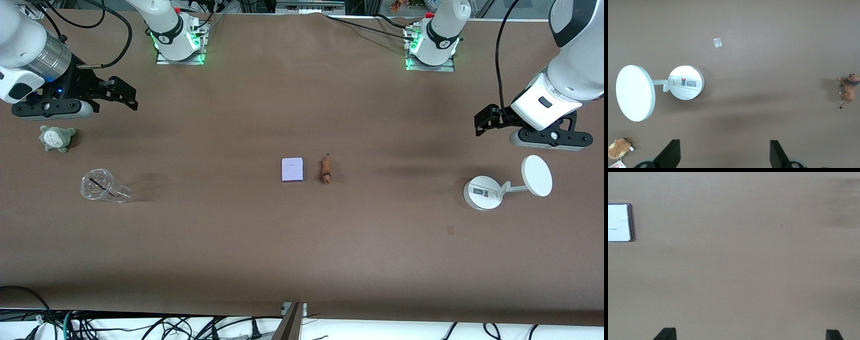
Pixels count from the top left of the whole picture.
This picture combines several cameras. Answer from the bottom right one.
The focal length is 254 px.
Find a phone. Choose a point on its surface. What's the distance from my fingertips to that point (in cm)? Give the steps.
Where the fingertips would meet: at (754, 335), depth ≈ 16.4 cm
Phone: at (614, 222), depth ≈ 56.9 cm
Ahead = object depth − fingertip depth = 56.9 − 16.4 = 40.5 cm
Right of the fingertips ≈ -34.4 cm
Down from the fingertips ≈ -10.9 cm
Total distance = √(ahead² + right² + down²) = √(40.5² + (-34.4)² + (-10.9)²) = 54.2 cm
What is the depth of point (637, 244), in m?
0.593
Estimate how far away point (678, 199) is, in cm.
56.6
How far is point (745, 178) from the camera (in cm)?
54.6
